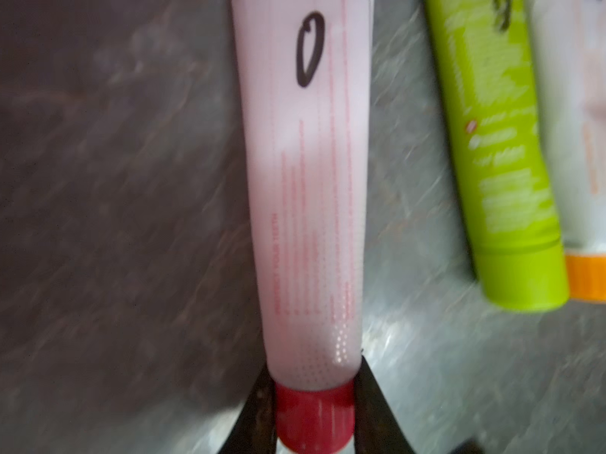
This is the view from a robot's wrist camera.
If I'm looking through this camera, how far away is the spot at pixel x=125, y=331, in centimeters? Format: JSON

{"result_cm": 8.9}

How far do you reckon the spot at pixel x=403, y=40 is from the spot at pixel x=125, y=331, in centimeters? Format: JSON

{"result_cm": 14.2}

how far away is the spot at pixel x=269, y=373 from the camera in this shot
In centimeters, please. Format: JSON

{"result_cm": 8.4}

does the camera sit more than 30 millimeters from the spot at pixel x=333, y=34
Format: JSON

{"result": true}

